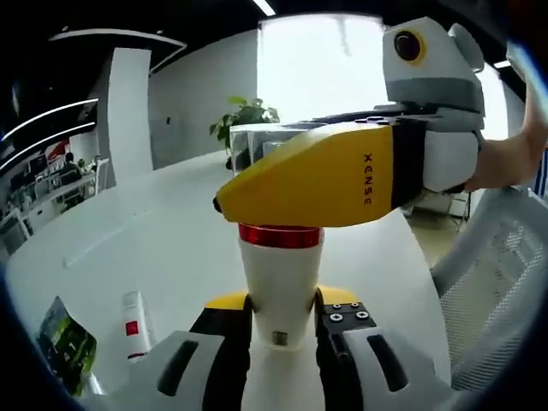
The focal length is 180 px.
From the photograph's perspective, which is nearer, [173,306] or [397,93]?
[397,93]

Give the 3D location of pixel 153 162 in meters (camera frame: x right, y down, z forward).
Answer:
(-2.528, -0.868, 2.991)

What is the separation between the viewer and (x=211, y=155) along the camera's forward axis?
4.114 feet

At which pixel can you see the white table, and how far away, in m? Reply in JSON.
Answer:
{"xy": [154, 241], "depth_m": 0.264}

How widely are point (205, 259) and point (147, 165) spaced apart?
9.352 ft

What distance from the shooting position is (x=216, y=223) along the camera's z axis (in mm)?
327

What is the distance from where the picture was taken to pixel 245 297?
0.096m

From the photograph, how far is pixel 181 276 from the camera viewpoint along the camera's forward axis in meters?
0.198

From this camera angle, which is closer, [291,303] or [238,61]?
[291,303]

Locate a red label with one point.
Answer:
(134, 325)

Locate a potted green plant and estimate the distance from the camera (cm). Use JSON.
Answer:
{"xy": [244, 120], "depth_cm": 77.6}

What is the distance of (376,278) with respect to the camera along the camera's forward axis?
0.188 metres

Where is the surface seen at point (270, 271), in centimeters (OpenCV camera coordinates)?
(-0.3, 3.0, 7.8)

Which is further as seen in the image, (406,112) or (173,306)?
(173,306)

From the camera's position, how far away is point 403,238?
25.8 cm

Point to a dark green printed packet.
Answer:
(64, 342)

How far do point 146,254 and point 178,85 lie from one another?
3391 mm

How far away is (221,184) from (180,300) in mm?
431

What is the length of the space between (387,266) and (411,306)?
7.3cm

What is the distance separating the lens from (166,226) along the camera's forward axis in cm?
31.2

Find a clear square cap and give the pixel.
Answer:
(248, 138)

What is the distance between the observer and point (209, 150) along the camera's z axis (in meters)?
2.611
